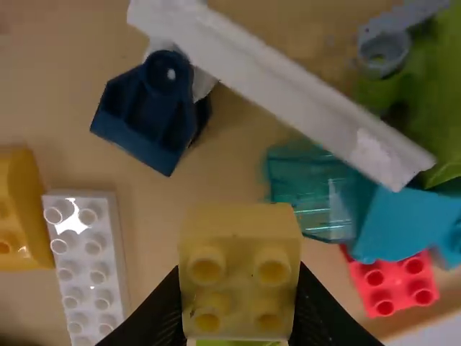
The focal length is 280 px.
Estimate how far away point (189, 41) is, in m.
0.080
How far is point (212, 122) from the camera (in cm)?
12.6
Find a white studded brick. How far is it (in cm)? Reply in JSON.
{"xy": [86, 263], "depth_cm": 13.8}
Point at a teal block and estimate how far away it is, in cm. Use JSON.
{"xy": [310, 190], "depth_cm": 10.7}
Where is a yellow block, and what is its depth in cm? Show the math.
Location: (239, 249)
Opposite edges: (178, 272), (299, 272)
Apparent span = 299 - 178 = 121 px
Physical span: about 3.2 cm
Distance = focal length * physical span / apparent span = 280 * 3.2 / 121 = 7.4 cm
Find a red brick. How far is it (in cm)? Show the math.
Location: (392, 285)
Opposite edges: (354, 283), (431, 264)
Apparent span = sqrt((431 - 354)^2 + (283 - 264)^2) = 79 px
Physical span: about 3.3 cm
Distance = focal length * physical span / apparent span = 280 * 3.3 / 79 = 11.7 cm
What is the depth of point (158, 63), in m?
0.090
